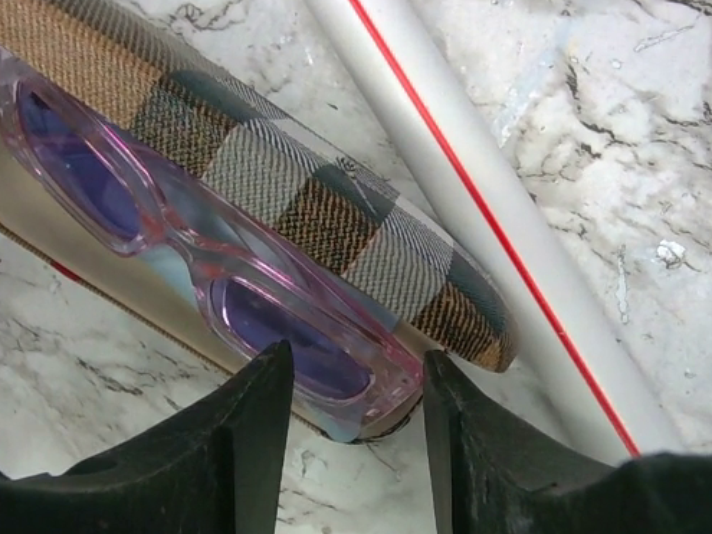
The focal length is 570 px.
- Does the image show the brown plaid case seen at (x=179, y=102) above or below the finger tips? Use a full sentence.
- In the image, the brown plaid case seen at (x=179, y=102) is above the finger tips.
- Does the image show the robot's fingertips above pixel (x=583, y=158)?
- No.
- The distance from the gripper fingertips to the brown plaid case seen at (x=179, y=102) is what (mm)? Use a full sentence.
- The brown plaid case is located 77 mm from the end effector's fingertips.
